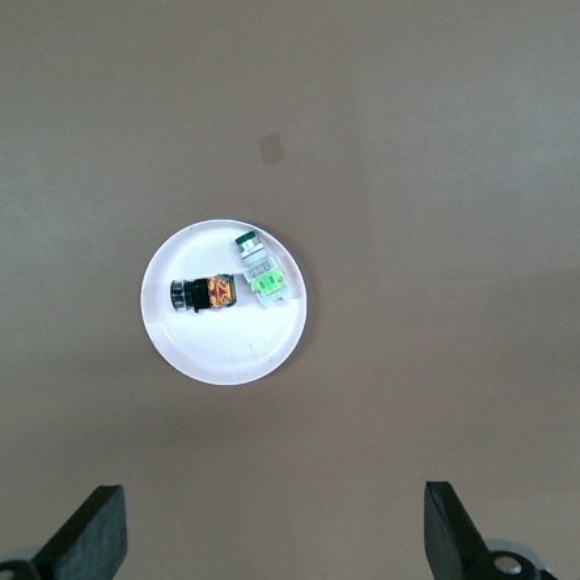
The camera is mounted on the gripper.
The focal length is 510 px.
Q: Give me the range from the camera to the plate at <237, 343>. (Unit: metres)
A: 0.582 metres
Q: From this photo, how wide is the plate at <237, 343> (metres)?
A: 0.185 metres
